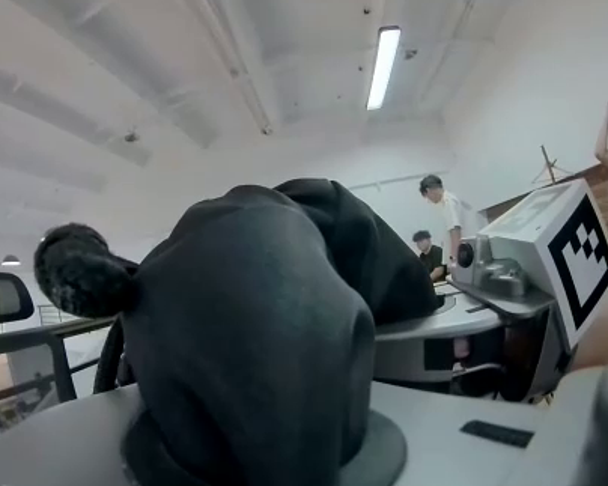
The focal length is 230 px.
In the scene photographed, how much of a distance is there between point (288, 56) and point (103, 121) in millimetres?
2749

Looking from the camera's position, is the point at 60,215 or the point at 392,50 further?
the point at 60,215

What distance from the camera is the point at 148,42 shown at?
5.077 feet

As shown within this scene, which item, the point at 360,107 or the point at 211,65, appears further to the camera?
the point at 360,107

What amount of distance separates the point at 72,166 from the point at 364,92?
4.935m

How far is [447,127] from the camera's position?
10.877 feet

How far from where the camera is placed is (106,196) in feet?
11.292

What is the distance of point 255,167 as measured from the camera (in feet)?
11.495

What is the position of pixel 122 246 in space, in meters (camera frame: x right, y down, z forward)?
(-3.417, 0.056, 3.458)

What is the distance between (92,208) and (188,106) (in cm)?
313.6

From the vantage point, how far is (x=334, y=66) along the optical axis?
8.245 feet

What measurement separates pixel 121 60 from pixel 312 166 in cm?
292.5

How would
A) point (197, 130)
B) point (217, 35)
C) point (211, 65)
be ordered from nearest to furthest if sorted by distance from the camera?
point (217, 35) → point (211, 65) → point (197, 130)

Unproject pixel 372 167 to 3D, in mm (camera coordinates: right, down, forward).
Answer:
(1071, -1143, 3439)

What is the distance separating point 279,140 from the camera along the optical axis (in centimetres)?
349.1

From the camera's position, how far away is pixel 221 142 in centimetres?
350.3

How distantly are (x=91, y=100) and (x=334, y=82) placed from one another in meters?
3.293

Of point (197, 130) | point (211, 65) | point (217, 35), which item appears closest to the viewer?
point (217, 35)

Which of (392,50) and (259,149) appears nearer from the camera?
(392,50)

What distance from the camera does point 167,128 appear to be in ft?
9.484

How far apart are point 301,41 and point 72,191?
4.802 m

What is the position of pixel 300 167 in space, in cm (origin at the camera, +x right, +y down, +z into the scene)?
(-3.6, -117.6, 348.2)

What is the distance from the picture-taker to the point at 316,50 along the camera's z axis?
2.223 m
